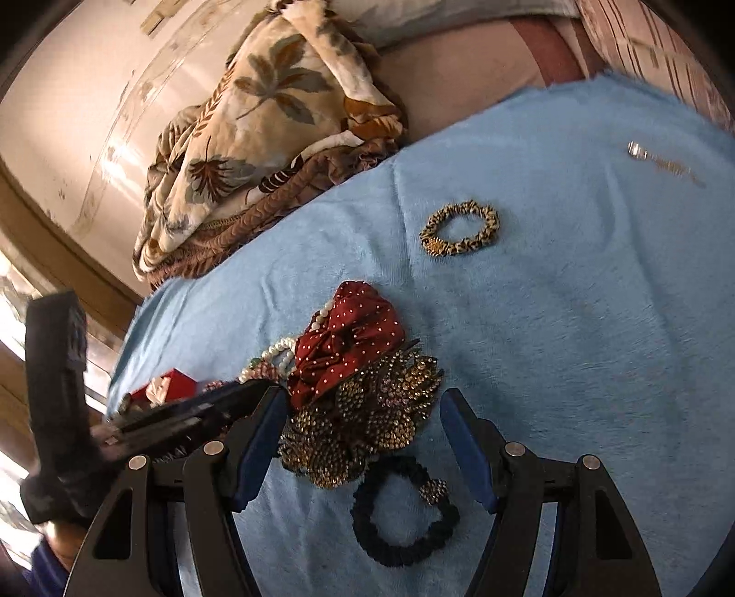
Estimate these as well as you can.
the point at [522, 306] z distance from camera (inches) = 5.5
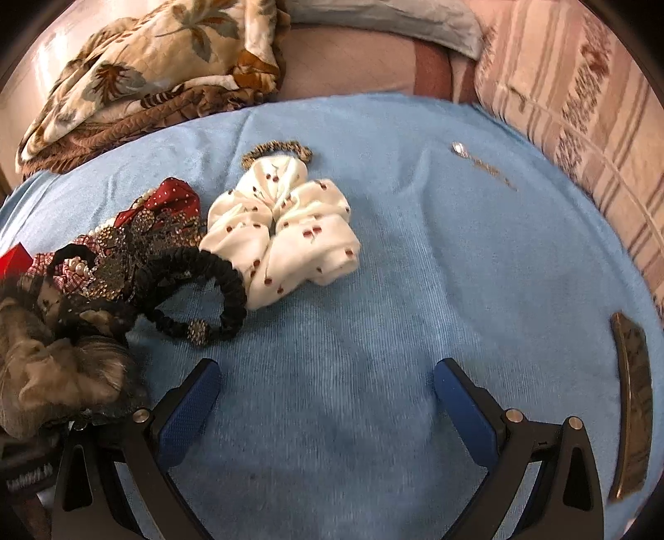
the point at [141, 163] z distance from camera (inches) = 9.0
